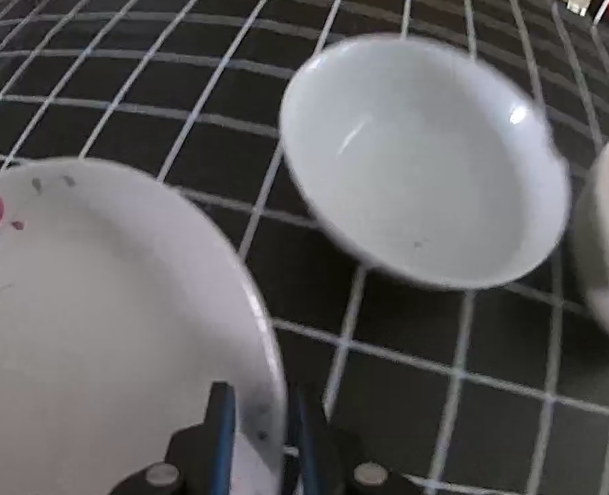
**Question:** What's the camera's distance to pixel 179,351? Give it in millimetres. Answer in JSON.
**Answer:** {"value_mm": 129}

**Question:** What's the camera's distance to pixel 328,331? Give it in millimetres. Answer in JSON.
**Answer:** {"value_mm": 163}

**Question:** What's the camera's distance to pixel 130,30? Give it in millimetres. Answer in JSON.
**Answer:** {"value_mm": 244}

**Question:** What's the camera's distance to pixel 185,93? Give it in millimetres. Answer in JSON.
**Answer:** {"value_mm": 216}

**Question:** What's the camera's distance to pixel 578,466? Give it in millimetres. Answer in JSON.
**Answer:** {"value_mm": 142}

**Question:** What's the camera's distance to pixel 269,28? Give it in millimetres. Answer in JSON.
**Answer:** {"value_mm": 247}

